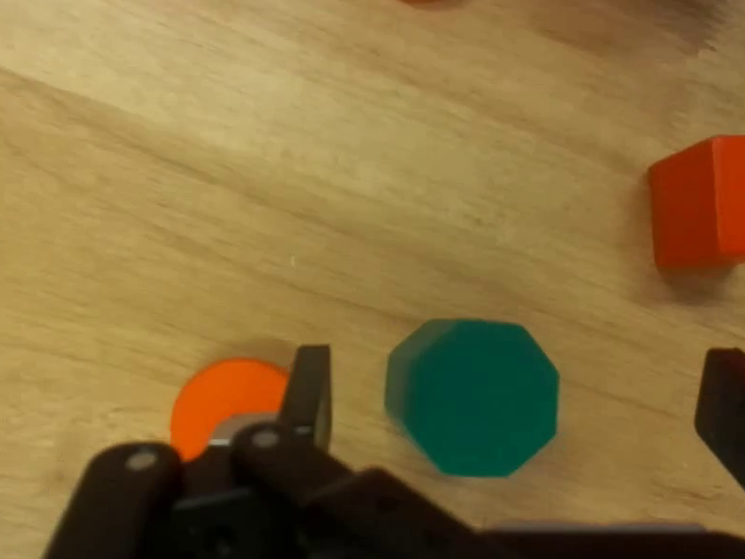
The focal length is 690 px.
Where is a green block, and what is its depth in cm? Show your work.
Location: (471, 374)
Opposite edges: (468, 475), (475, 320)
Apparent span = sqrt((475 - 468)**2 + (475 - 320)**2) = 155 px
True span ~ 3.6 cm
Depth = focal length * true span / apparent span = 690 * 3.6 / 155 = 16.0 cm
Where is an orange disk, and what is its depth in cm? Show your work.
Location: (236, 388)
Opposite edges: (170, 430), (281, 367)
Apparent span = sqrt((281 - 170)**2 + (430 - 367)**2) = 128 px
True span ~ 3.3 cm
Depth = focal length * true span / apparent span = 690 * 3.3 / 128 = 17.8 cm
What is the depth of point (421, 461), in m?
0.200
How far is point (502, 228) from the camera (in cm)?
20.8
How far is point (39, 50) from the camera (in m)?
0.192
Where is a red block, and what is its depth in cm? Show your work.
Location: (732, 185)
Opposite edges: (726, 136), (735, 263)
Apparent span = sqrt((735 - 726)**2 + (263 - 136)**2) = 127 px
True span ~ 3.3 cm
Depth = focal length * true span / apparent span = 690 * 3.3 / 127 = 17.9 cm
